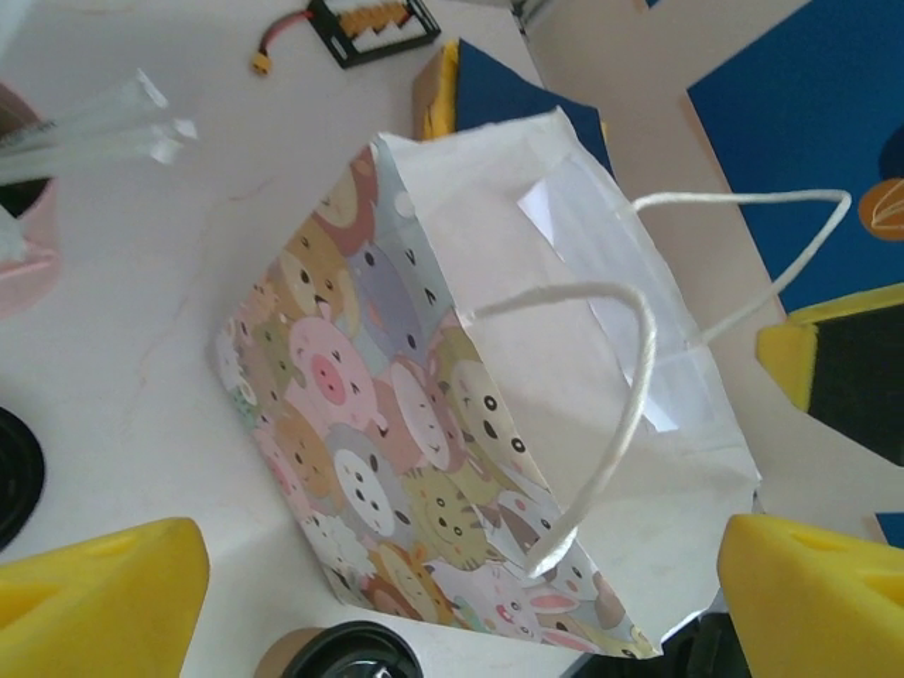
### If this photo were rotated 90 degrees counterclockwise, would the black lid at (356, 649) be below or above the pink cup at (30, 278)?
above

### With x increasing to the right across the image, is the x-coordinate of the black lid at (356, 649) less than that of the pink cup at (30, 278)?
no

